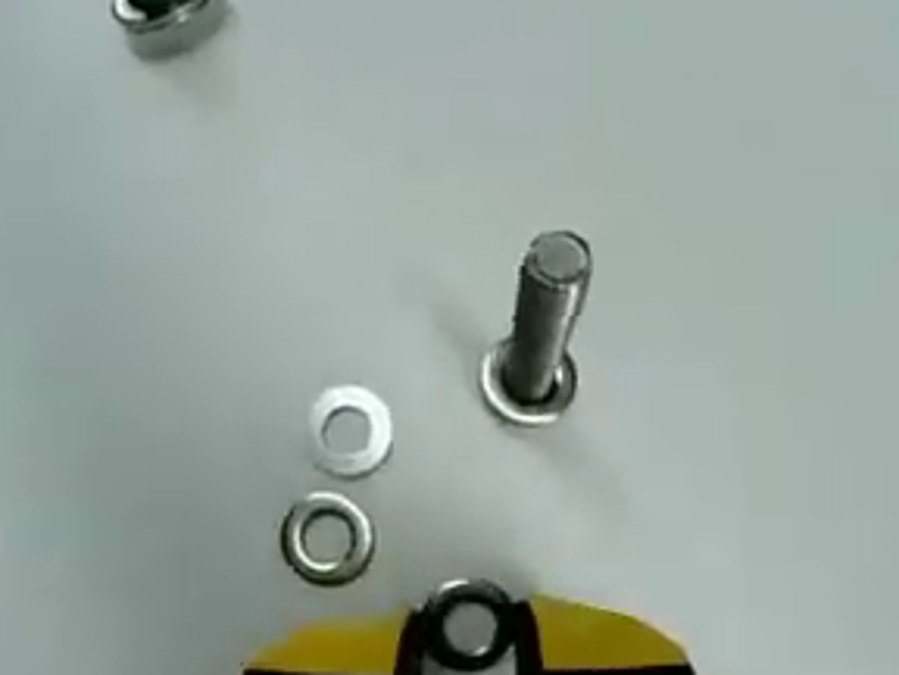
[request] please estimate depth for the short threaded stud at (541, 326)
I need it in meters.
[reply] About 0.102 m
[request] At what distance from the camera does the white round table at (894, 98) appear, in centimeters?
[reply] About 17.5 cm
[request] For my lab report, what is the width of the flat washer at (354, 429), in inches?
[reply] About 0.7 in
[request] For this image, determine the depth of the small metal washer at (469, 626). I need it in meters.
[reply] About 0.123 m
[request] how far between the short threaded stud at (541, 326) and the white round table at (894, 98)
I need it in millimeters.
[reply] About 170 mm
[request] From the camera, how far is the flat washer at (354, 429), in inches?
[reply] About 5.5 in
